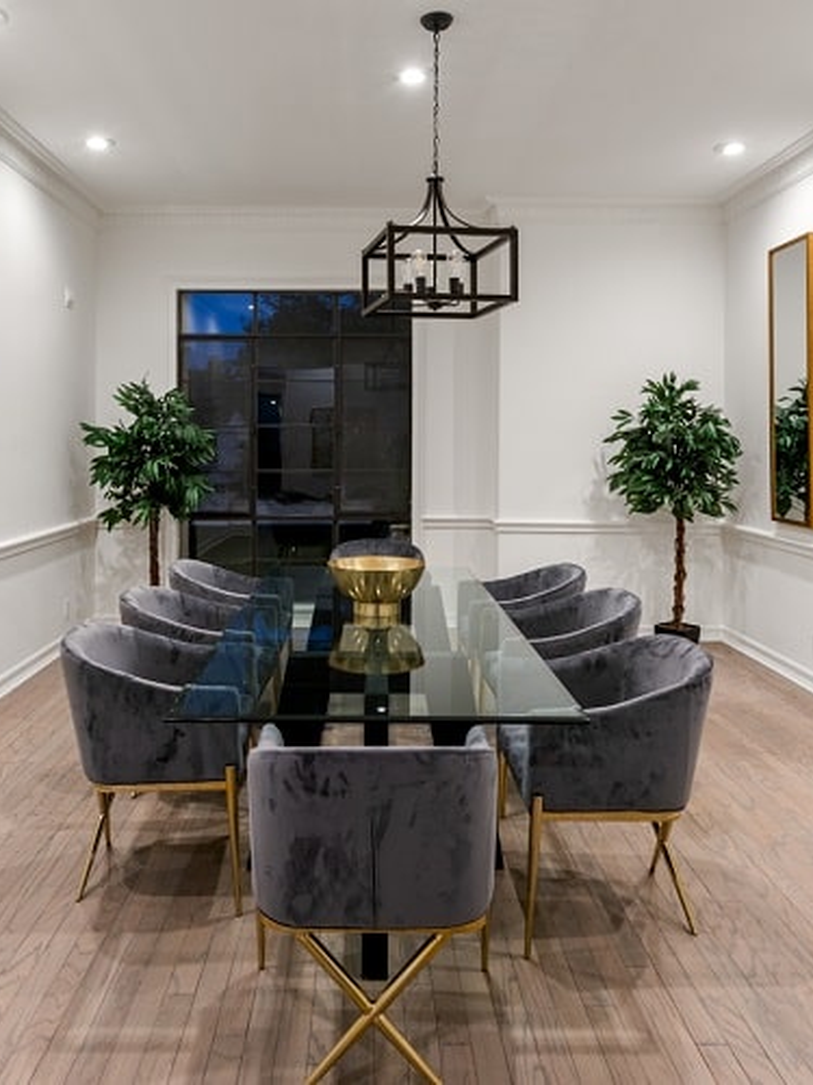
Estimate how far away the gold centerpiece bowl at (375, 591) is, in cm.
360.2
